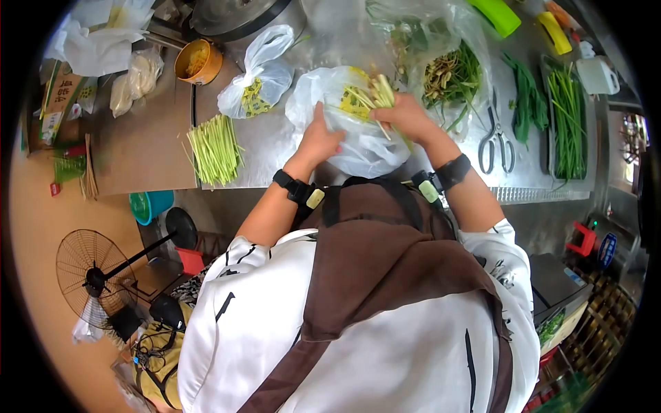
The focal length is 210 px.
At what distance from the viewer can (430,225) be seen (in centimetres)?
31.0

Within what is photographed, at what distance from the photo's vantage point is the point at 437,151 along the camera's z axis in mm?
299

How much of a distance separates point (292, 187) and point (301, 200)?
38 mm

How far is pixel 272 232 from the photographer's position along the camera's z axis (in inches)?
12.74

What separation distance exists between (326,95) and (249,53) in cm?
18.8

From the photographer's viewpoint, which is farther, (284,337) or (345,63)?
(345,63)

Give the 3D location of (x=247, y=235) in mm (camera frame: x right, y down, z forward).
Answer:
(-139, 59, 322)

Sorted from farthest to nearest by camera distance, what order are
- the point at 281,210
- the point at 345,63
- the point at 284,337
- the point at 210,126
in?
the point at 210,126, the point at 345,63, the point at 281,210, the point at 284,337

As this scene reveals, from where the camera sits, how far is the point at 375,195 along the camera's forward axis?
1.208 ft

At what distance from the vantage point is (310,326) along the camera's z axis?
5.50 inches

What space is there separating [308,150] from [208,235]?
62.06 inches

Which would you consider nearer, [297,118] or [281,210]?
[281,210]

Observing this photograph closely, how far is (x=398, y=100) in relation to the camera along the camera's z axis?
12.53 inches

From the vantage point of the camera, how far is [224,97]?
0.38 metres

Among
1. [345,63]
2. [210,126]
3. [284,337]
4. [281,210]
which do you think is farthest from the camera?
[210,126]

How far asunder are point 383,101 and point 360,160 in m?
0.14

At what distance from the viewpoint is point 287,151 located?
0.47 meters

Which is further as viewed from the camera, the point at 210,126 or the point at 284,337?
the point at 210,126

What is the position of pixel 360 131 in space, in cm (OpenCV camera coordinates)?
(5.8, -14.2, 42.1)

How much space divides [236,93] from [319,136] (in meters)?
0.21

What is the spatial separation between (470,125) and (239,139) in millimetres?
561

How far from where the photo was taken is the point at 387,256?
185 millimetres

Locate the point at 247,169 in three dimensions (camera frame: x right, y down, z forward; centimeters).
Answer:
(-21.2, -7.5, 49.7)
